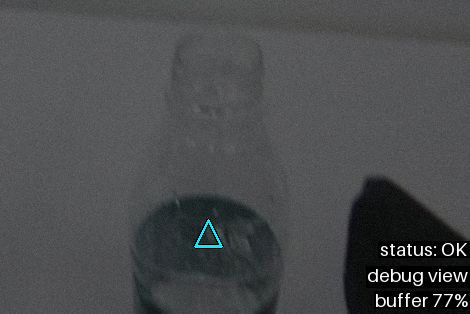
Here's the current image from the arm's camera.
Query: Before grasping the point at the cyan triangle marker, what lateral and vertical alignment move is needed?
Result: 1.8cm to the right; 8.3cm down.
